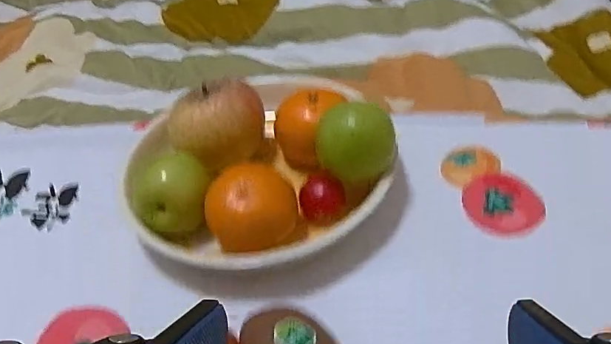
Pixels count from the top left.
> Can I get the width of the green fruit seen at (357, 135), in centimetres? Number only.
5.1
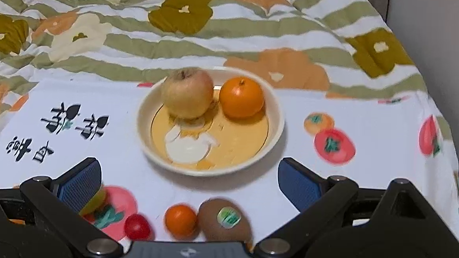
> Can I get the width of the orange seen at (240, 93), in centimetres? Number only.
6.0
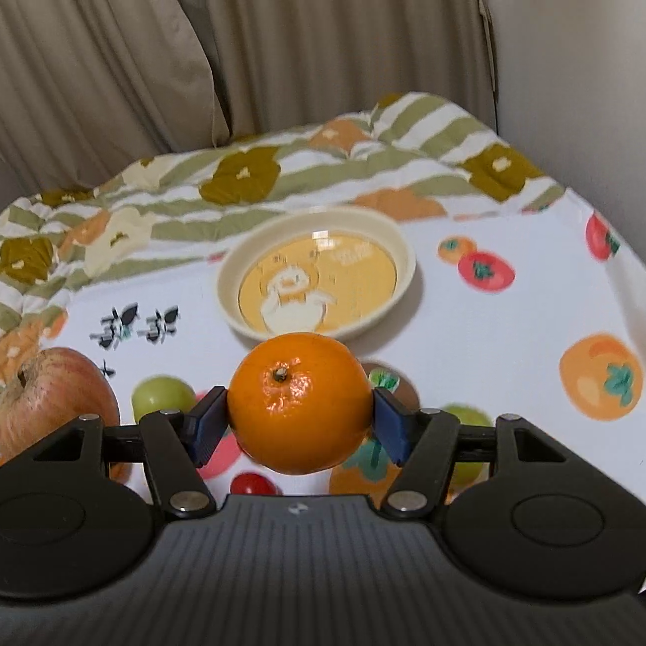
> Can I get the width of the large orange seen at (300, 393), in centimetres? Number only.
5.0
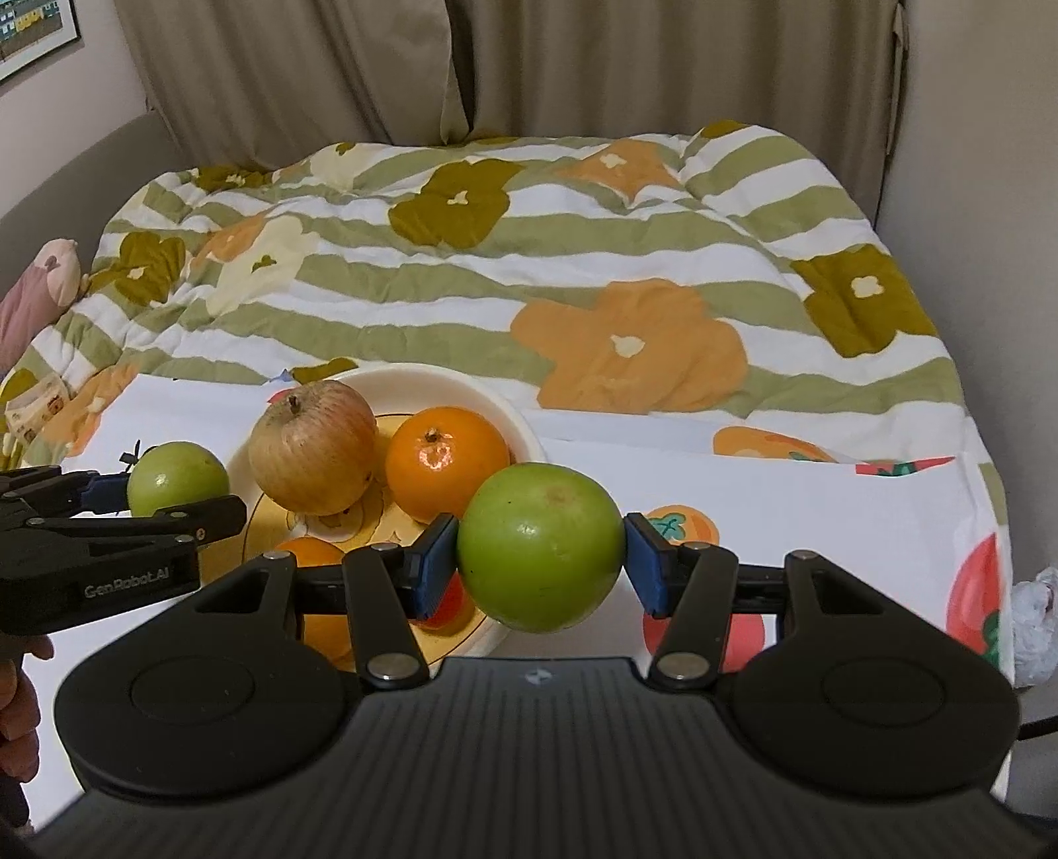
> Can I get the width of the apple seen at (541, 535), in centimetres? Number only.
4.3
